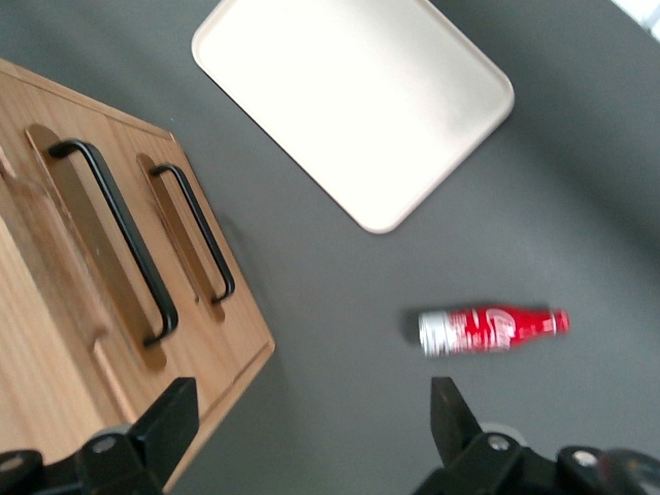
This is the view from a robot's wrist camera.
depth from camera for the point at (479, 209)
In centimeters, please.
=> About 53.8 cm
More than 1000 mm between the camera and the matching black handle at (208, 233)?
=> No
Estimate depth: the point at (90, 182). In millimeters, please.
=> About 315 mm
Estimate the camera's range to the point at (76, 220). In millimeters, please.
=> About 289 mm
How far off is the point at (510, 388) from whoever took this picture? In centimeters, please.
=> About 55.5 cm
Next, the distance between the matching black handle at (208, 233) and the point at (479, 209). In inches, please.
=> About 13.9 in
